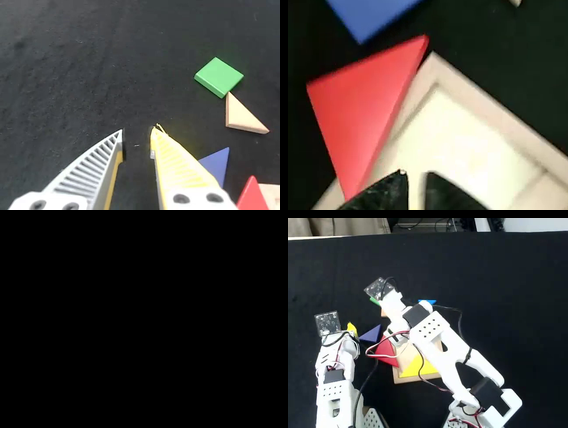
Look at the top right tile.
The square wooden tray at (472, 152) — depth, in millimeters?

Roughly 204mm.

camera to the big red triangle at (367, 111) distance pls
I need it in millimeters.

Looks like 196mm.

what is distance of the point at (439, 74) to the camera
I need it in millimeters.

196mm.

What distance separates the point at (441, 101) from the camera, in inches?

Its depth is about 7.8in.

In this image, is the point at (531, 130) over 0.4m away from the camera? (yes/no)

No.

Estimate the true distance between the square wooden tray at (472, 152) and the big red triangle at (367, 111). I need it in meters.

Looks like 0.062m.

